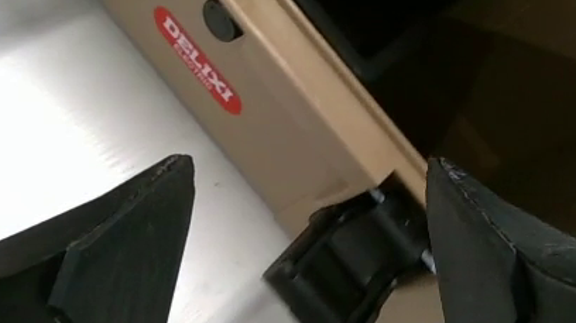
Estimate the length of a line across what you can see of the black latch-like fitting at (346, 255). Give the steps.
Actual size ≈ 4.7 cm
Opposite edges: (309, 224), (390, 292)
Apparent size = √((390 − 309)² + (292 − 224)²) = 106 px
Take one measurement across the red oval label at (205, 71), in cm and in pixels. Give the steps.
Actual size ≈ 7.4 cm
Opposite edges: (154, 9), (239, 113)
Apparent size = √((239 − 154)² + (113 − 9)²) = 134 px
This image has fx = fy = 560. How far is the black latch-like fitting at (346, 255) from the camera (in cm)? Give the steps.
Distance = focal length × actual size ÷ apparent size = 560 × 4.7 ÷ 106 = 24.8 cm
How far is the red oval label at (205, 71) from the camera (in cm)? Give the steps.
Distance = focal length × actual size ÷ apparent size = 560 × 7.4 ÷ 134 = 30.9 cm
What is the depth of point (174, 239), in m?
0.135
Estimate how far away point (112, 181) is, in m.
0.343
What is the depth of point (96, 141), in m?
0.347
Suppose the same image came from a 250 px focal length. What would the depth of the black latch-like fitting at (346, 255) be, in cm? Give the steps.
Distance = focal length × actual size ÷ apparent size = 250 × 4.7 ÷ 106 = 11.1 cm
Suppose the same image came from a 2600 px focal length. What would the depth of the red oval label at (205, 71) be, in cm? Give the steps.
Distance = focal length × actual size ÷ apparent size = 2600 × 7.4 ÷ 134 = 143.6 cm
